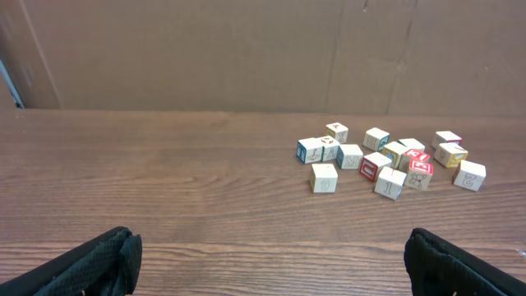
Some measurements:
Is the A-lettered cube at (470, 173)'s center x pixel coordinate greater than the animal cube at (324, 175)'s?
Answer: yes
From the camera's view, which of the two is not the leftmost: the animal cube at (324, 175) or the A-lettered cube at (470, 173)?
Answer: the A-lettered cube
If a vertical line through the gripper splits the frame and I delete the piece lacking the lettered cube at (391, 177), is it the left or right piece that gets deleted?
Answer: left
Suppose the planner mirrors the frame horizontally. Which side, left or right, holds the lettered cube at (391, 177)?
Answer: left
